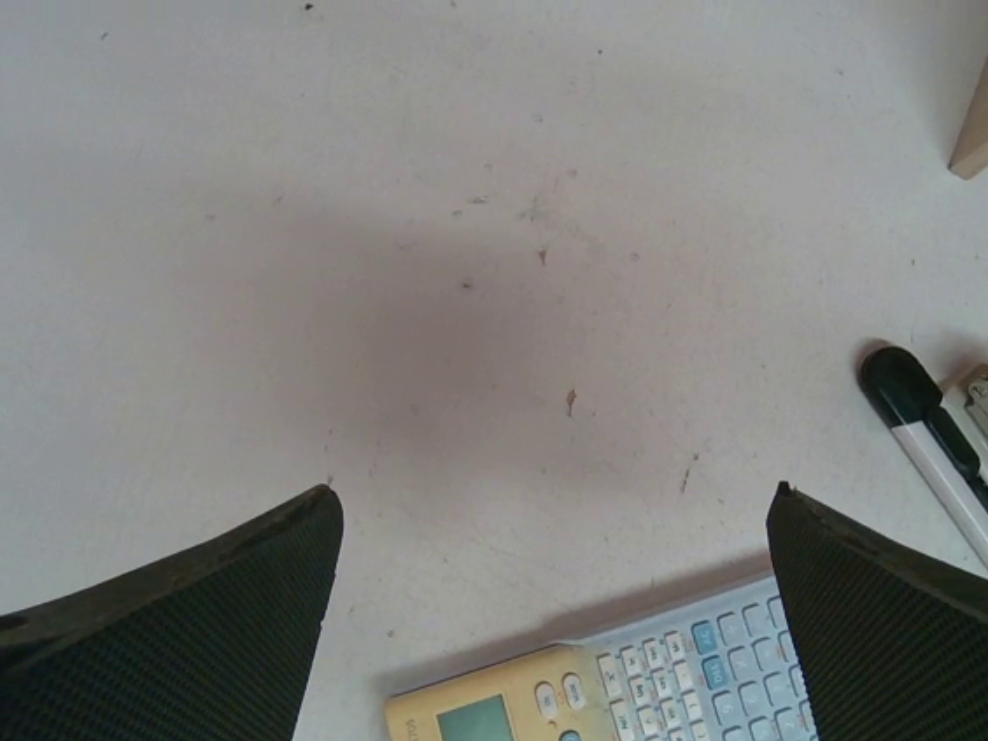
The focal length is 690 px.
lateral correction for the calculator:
right
